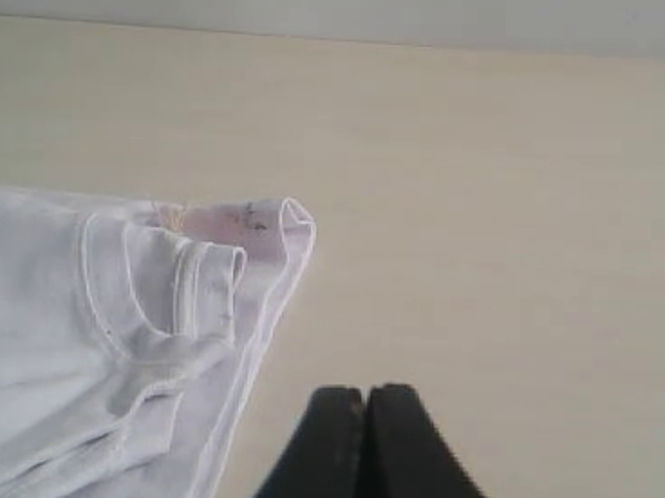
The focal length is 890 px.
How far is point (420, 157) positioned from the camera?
536mm

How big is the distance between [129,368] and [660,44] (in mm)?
464

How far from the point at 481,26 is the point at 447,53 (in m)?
0.032

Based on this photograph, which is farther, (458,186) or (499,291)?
(458,186)

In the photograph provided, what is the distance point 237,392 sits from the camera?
374 mm

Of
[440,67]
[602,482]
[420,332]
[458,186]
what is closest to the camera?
[602,482]

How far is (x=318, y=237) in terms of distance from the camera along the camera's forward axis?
0.466 meters

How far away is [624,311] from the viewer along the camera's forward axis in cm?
42.2

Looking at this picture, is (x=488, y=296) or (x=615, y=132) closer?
(x=488, y=296)

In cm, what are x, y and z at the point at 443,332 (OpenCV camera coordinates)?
(5.1, 3.8, 40.7)

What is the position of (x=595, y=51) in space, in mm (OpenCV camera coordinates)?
(196, -148, 655)

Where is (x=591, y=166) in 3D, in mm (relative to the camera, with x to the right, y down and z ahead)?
(156, -50, 531)

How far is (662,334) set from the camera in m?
0.409

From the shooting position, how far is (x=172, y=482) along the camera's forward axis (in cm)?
33.8

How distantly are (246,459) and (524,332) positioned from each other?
14.2cm

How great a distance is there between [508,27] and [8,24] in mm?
384

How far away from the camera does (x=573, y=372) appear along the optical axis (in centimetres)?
38.8

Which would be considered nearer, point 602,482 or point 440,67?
point 602,482

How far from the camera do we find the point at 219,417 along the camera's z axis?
1.189ft

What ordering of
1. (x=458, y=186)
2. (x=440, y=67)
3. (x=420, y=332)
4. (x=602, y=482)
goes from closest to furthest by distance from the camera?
1. (x=602, y=482)
2. (x=420, y=332)
3. (x=458, y=186)
4. (x=440, y=67)

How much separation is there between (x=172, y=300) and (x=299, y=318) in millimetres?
59

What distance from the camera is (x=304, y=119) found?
0.575m

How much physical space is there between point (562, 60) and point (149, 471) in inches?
18.02
